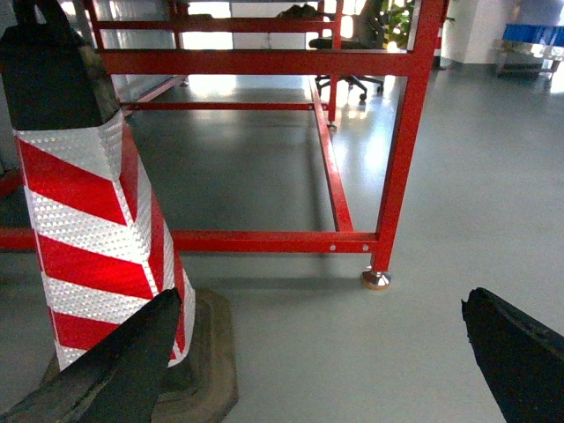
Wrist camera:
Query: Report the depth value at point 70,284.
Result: 510 millimetres
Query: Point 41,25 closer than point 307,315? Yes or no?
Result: Yes
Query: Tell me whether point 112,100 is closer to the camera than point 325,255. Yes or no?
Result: Yes
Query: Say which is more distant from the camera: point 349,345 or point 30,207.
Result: Point 349,345
